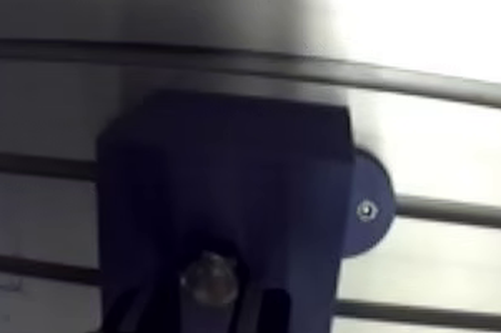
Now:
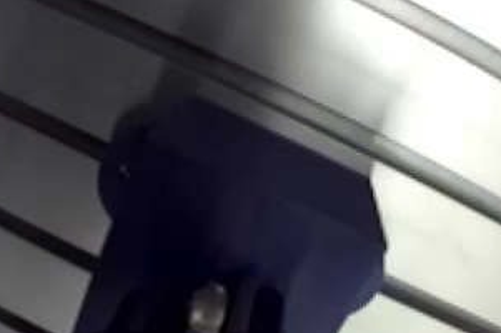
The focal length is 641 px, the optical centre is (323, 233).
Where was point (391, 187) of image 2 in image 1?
[379, 109]
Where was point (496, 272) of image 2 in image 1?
out of view
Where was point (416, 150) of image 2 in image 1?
[391, 65]
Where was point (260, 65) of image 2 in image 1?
[212, 39]
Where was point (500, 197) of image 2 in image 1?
[494, 84]
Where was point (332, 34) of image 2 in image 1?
out of view
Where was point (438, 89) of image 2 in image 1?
out of view
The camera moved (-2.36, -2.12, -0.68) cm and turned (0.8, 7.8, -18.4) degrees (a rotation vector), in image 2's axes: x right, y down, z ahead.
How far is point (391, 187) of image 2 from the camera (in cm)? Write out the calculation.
In image 1: (379, 109)
Lens distortion: small
Without the rotation = (379, 109) rotated by (-0.8, -7.8, 18.4) degrees = (328, 129)
Disparity in x = 328 - 391 = -63 px
Pixels from centre = 328 - 323 = 5 px
Depth = (focal length × move right - pixels from centre × move ahead) / disparity = (641 × (-2.36) - 5 × (-0.68)) / (-63) = (-1512.76 - (-3.4)) / (-63) = -1509.36 / (-63) = 24.0 cm
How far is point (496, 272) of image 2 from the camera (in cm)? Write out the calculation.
In image 1: out of view, so can't triangulate
Depth by eye ≈ 26.0 cm
